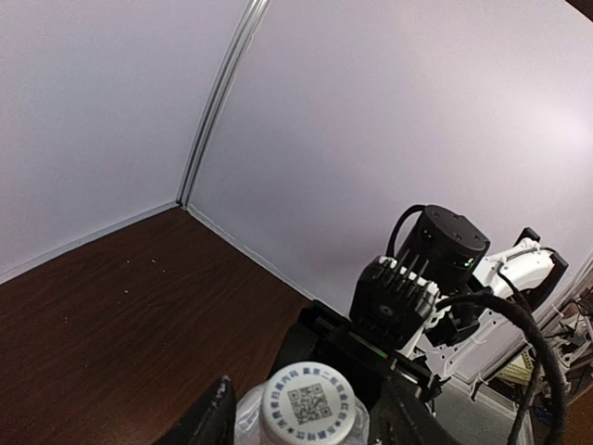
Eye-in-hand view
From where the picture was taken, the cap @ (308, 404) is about 3.1 inches away.
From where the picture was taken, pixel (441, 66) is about 21.6 inches away.
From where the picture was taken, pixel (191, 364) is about 19.0 inches away.
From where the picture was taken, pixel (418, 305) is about 4.8 inches away.
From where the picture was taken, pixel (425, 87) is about 22.7 inches away.
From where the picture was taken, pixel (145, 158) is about 25.7 inches away.
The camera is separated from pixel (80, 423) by 12.0 inches.
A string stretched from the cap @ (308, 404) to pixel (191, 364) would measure 19.1 inches.
